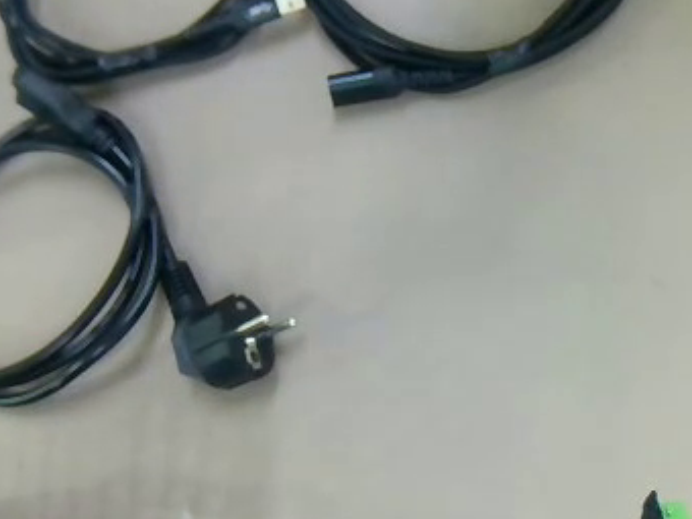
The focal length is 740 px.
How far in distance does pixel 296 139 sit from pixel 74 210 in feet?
0.391

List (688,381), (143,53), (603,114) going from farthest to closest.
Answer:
(143,53)
(603,114)
(688,381)

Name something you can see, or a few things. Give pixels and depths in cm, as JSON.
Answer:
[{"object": "round plug", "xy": [231, 349], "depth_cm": 30.4}]

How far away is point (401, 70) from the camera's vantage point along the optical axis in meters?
0.330

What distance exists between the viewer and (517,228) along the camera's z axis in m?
0.321

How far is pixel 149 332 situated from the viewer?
0.343 metres

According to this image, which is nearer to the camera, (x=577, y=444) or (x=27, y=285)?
(x=577, y=444)

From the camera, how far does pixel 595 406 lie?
0.302 metres

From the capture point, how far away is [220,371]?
30.6 centimetres

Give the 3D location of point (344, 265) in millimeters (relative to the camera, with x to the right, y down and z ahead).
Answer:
(-1, 3, 331)

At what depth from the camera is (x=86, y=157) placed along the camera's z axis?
1.143 feet

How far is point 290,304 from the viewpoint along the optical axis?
1.092 ft

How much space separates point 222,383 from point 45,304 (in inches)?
4.53

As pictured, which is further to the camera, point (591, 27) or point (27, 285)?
point (27, 285)

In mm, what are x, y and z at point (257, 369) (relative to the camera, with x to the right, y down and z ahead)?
(-38, 45, 307)

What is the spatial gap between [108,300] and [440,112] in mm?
175

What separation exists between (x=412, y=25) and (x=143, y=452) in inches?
9.43

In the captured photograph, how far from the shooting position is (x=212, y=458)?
1.073 feet
